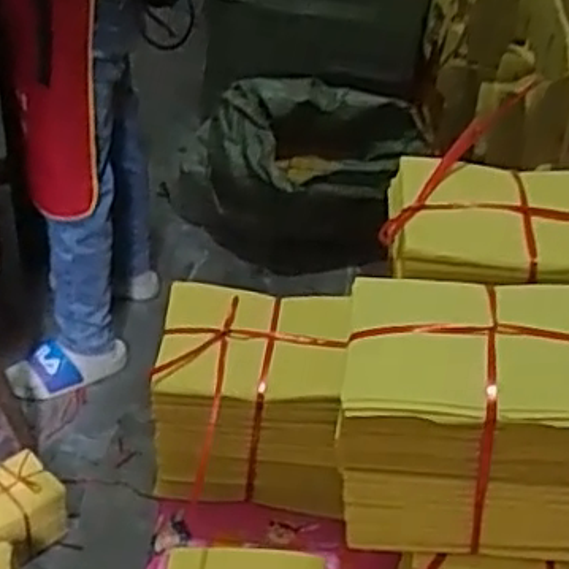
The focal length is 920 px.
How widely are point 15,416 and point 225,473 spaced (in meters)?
1.075

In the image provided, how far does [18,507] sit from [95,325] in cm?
40.7

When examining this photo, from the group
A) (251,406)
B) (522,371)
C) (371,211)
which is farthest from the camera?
(371,211)

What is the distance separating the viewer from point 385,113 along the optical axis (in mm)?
2006

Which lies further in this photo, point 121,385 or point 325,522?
point 121,385

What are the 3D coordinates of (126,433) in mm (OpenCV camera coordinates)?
(-304, 286, 1766)

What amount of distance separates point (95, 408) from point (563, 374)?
4.596 ft

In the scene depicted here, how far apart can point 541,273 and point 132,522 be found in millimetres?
1199

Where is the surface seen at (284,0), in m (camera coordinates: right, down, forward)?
(0.001, -0.620, 2.071)

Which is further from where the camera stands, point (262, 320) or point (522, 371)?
point (262, 320)

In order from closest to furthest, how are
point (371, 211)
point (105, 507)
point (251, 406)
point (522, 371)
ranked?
point (522, 371) → point (251, 406) → point (105, 507) → point (371, 211)

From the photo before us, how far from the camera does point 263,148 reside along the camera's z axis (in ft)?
6.204

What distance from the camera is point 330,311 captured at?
702 millimetres

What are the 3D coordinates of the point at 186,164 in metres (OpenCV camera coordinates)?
(-0.246, -0.301, 2.352)

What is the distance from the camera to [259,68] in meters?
2.257

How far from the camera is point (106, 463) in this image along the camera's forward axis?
170.8cm

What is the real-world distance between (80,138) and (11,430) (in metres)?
0.534

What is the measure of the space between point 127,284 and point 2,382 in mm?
448

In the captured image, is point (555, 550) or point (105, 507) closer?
point (555, 550)

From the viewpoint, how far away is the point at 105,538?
1.560 metres

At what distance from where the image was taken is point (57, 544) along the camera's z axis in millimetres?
1532

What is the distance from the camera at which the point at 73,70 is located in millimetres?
1602

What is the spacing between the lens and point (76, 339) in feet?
5.857
